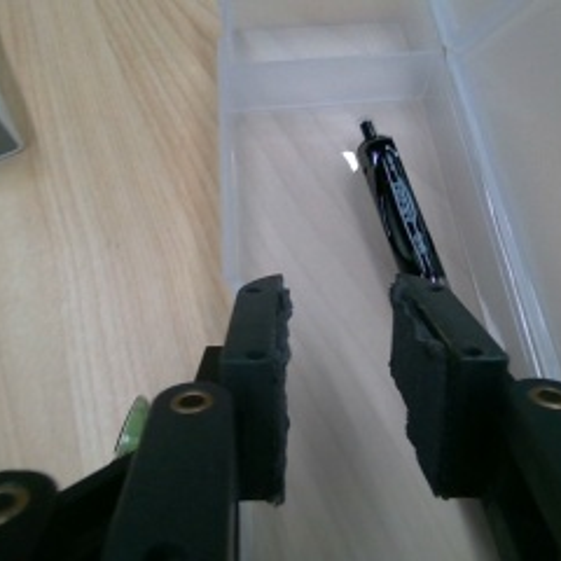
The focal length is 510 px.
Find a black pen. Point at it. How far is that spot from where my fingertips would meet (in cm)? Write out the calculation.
Where the fingertips would meet: pixel (336, 309), depth ≈ 11.2 cm
Black pen: pixel (407, 237), depth ≈ 14.4 cm
Forward = object depth − fingertip depth = 14.4 − 11.2 = 3.2 cm
Right of the fingertips ≈ 2.3 cm
Down from the fingertips ≈ -1.9 cm
Straight-line distance = √(forward² + right² + down²) = √(3.2² + 2.3² + (-1.9)²) = 4.4 cm
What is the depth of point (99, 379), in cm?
13.5
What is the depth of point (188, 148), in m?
0.168
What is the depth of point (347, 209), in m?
0.157
